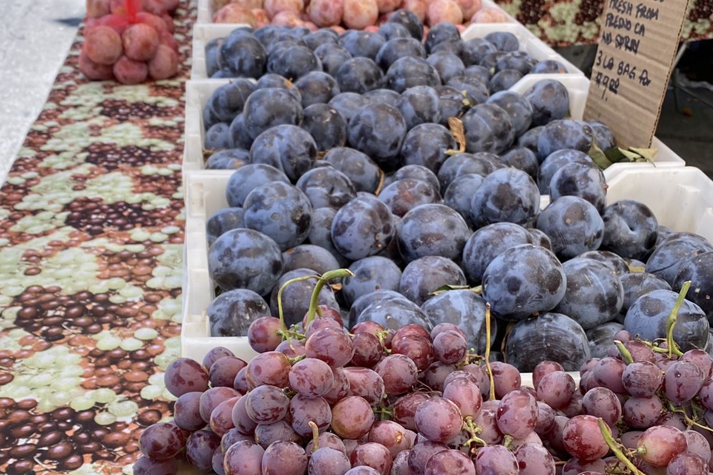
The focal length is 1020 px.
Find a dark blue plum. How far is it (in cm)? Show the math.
Position in the image: (546, 342)
Endpoints: (505, 343), (588, 341)
Apparent size = sqrt((588 - 505)^2 + (343 - 341)^2) = 83 px
Real size: about 5.2 cm
Depth = focal length * real size / apparent size = 1020 * 5.2 / 83 = 63.9 cm
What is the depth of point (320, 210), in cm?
72.2
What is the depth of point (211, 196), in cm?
77.8
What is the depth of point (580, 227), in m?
0.702
